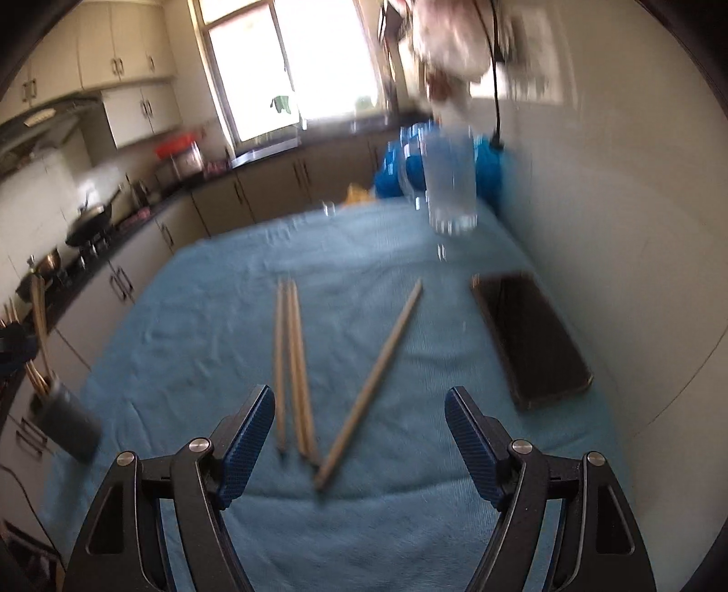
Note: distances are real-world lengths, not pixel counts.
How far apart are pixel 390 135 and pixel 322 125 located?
1.339ft

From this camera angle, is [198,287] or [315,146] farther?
[315,146]

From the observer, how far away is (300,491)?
0.173m

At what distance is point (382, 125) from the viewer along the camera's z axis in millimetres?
1177

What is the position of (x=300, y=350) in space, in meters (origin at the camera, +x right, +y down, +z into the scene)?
(-0.058, 0.036, 0.275)

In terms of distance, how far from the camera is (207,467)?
0.064 metres

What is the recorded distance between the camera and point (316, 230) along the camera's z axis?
0.484 meters

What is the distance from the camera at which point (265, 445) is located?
0.677 ft

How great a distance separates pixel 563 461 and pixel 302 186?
5.078 ft

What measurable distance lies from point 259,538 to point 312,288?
287 mm

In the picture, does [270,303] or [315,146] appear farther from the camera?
[315,146]

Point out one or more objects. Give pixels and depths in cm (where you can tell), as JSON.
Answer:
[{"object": "single chopstick", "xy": [373, 378], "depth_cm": 23.7}, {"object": "blue cloth", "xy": [191, 319], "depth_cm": 36.2}, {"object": "dark holder", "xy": [68, 421]}, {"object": "clear glass", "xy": [451, 182]}, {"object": "dark phone", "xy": [530, 337], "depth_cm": 22.1}]

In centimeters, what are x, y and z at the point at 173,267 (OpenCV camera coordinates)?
(-42.0, -10.6, 52.9)

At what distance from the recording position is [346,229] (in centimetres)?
46.2

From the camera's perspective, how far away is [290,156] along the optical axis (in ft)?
4.146

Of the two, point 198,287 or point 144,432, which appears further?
point 198,287

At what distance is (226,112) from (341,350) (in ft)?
7.266

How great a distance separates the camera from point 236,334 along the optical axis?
0.317 meters
